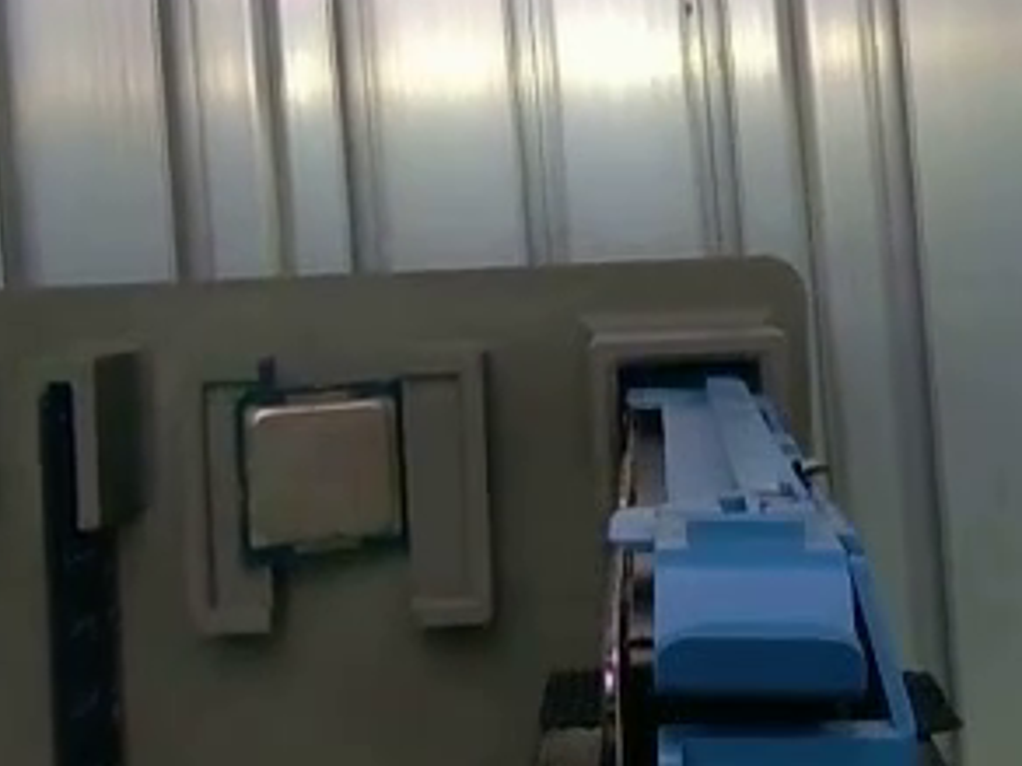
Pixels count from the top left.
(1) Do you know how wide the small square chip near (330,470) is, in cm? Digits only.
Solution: 3
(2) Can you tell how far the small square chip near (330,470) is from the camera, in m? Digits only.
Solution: 0.30
